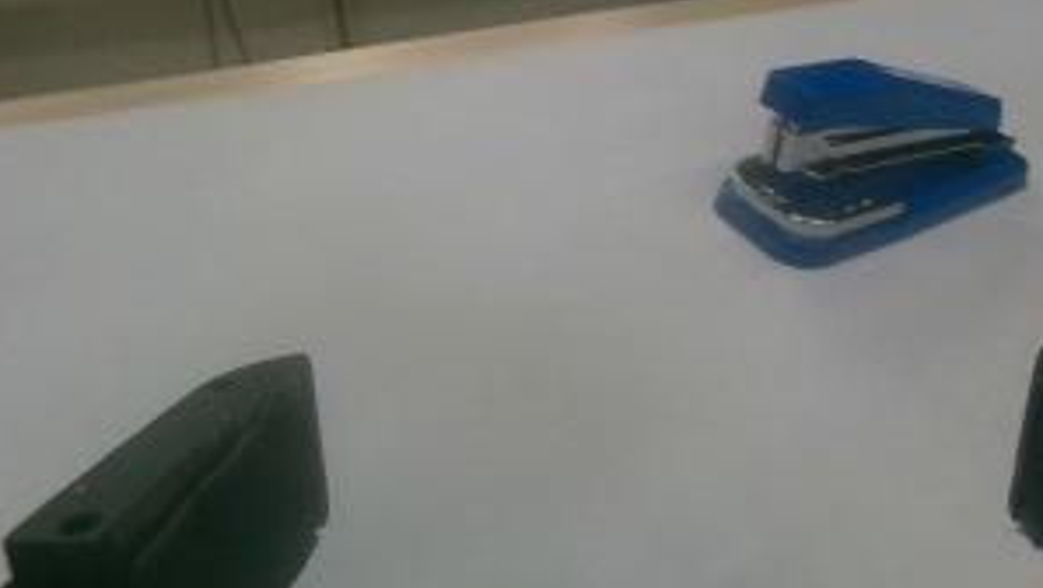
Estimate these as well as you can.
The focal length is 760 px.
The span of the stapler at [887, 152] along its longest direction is 11.3 centimeters.
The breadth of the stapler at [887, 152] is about 6.7 centimeters.
